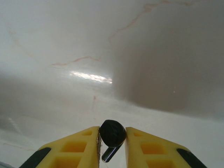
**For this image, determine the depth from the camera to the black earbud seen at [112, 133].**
Approximately 8.0 centimetres

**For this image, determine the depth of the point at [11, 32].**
Approximately 11.1 centimetres

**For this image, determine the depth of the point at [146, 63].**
Approximately 9.1 centimetres

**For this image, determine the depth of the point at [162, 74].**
Approximately 9.1 centimetres

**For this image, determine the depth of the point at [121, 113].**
Approximately 11.6 centimetres

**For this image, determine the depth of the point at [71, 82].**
Approximately 11.7 centimetres

